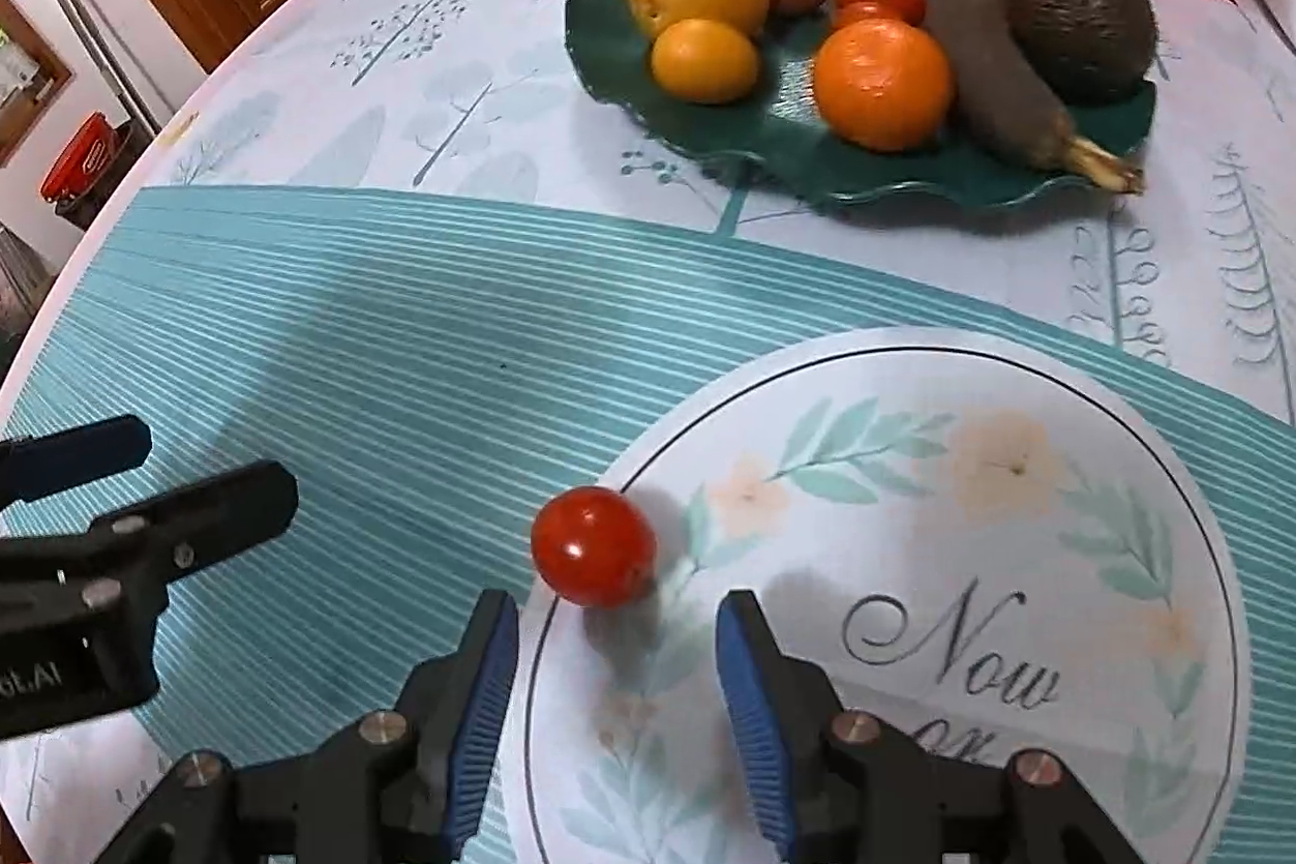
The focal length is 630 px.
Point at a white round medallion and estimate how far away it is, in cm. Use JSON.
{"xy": [976, 559], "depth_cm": 13.2}
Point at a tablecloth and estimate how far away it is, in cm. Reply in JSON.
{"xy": [408, 373], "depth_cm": 19.0}
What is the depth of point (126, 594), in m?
0.07
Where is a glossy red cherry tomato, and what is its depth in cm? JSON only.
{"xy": [594, 545], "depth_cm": 13.2}
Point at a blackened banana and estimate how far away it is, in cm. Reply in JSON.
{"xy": [997, 62], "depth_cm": 14.6}
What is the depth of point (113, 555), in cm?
8.5
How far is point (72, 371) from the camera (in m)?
0.26
